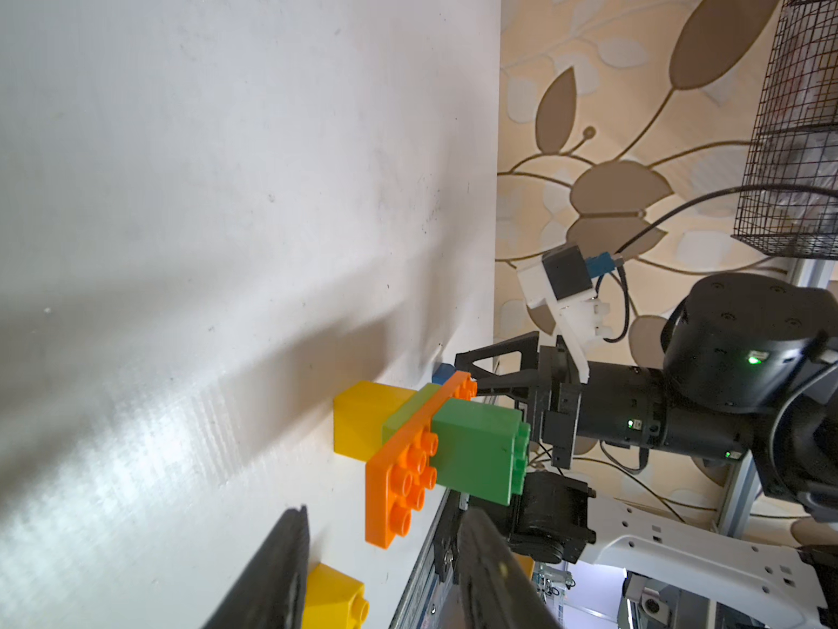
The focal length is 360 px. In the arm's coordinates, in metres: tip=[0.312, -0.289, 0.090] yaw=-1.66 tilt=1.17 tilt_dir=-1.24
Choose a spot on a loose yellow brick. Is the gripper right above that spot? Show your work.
Loose yellow brick: at (334, 606)
Spot straight below the gripper: (197, 471)
Offset right in the picture ≈ 0.055 m
Offset up in the picture ≈ -0.083 m
Picture right, in the arm's axes = (cos(yaw), sin(yaw)) = (cos(-1.66), sin(-1.66)) = (-0.089, -0.996)
Picture up, in the arm's axes = (-sin(yaw), cos(yaw)) = (0.996, -0.089)
Move = offset right * picture right + offset up * picture up = 0.055 * (-0.089, -0.996) + (-0.083) * (0.996, -0.089) = (-0.088, -0.047) m
New position = tip + move = (0.312, -0.289) + (-0.088, -0.047) = (0.224, -0.336) m
Length of the move = sqrt((-0.088)^2 + (-0.047)^2) = 0.100 m
Lined up (within 0.02 m)? 0.100 >= 0.02, so no
